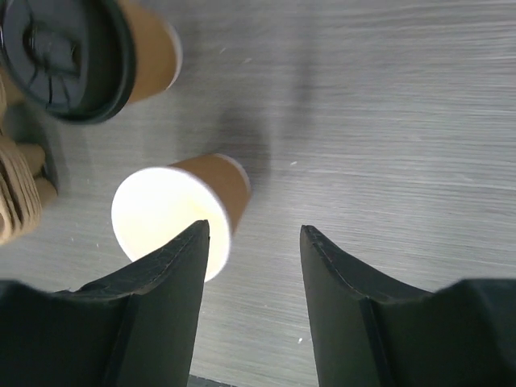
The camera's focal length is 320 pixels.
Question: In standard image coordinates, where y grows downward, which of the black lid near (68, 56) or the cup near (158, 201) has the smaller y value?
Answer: The black lid

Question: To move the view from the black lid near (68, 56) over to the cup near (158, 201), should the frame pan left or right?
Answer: Right

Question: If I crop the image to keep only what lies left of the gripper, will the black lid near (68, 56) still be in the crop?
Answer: Yes

